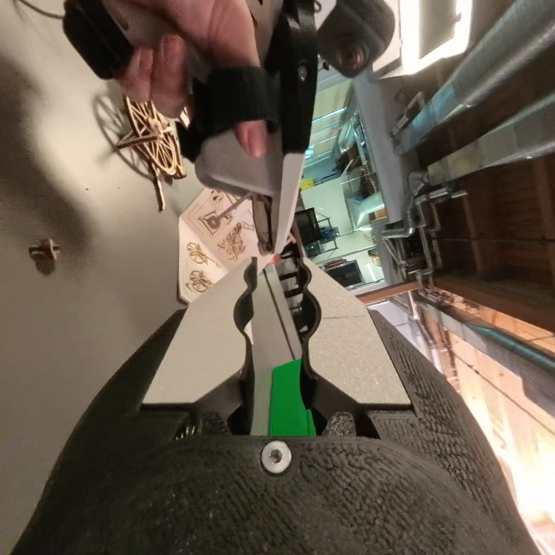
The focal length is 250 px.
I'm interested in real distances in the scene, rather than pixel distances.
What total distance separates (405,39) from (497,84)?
9.062 feet

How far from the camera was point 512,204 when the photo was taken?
328.0 centimetres

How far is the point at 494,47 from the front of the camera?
2.140 meters

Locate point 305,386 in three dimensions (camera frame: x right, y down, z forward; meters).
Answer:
(0.009, 0.033, 0.075)

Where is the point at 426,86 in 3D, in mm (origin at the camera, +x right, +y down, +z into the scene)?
(2302, -2947, 3953)

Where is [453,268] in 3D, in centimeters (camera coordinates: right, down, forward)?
(337.3, -16.1, 479.9)

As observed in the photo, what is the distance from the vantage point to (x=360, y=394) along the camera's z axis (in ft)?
0.213

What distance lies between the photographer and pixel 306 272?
11.8 centimetres

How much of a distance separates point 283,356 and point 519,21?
9.973 feet

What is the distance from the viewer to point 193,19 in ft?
0.384

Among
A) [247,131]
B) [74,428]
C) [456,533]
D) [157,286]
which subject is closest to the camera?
[456,533]

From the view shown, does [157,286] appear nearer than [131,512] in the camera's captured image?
No

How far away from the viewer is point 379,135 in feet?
15.468

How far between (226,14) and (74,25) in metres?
0.068

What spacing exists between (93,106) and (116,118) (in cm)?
2.1

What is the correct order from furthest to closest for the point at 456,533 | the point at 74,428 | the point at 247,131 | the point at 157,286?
the point at 157,286
the point at 247,131
the point at 74,428
the point at 456,533

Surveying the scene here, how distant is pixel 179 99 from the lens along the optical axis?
0.142 metres

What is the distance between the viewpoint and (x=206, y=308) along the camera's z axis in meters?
0.096

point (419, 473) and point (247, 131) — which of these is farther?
point (247, 131)

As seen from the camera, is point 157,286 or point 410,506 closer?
point 410,506

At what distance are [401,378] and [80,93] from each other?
23.6 cm

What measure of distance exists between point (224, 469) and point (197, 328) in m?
0.046

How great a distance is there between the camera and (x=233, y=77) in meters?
0.123
